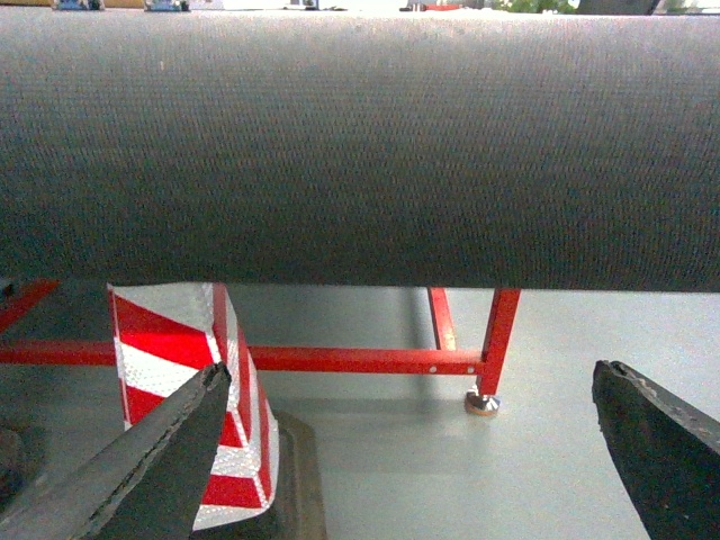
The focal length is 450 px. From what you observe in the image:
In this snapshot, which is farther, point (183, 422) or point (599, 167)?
point (599, 167)

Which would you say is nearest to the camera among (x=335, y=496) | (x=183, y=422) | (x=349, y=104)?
(x=183, y=422)

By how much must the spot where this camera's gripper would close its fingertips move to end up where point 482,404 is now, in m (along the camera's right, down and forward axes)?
(0.249, 0.262, 0.918)

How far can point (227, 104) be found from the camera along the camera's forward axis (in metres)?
0.130

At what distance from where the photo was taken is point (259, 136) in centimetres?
13.0

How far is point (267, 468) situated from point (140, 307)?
0.347 metres

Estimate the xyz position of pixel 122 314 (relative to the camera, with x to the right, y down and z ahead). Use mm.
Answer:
(-294, 43, 536)

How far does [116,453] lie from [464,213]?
0.105 meters

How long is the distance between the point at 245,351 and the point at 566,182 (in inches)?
25.17

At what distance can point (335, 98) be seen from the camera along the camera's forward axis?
0.424ft

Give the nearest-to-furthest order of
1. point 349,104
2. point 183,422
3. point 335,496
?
point 183,422
point 349,104
point 335,496

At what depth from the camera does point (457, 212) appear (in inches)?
5.31

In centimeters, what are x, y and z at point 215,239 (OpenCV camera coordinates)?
(-4.8, -1.3, 14.2)

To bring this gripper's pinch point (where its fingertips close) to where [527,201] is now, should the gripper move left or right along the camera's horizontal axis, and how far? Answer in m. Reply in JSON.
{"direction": "right", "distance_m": 0.038}

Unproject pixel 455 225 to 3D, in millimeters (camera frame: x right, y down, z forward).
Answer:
(26, -16, 137)

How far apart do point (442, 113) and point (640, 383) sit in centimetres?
8.5

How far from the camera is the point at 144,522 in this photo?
70 millimetres

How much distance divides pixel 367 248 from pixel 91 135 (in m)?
0.088

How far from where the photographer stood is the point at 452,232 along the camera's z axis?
138 millimetres

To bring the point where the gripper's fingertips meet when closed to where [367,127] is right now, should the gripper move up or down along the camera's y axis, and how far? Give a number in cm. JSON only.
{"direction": "up", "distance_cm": 6.6}

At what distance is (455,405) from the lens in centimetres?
104.7

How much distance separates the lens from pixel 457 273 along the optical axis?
5.88 inches

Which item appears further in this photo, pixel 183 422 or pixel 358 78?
pixel 358 78

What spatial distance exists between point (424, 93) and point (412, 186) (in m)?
0.027

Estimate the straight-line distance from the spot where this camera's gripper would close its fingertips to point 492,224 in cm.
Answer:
6.0

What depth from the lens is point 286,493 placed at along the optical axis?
80.0 centimetres
